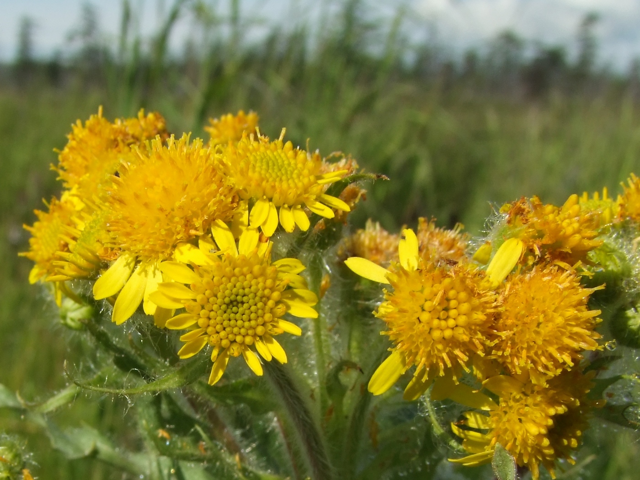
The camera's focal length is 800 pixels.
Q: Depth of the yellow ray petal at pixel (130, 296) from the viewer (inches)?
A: 4.1 in
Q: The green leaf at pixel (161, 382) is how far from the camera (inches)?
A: 4.0 in
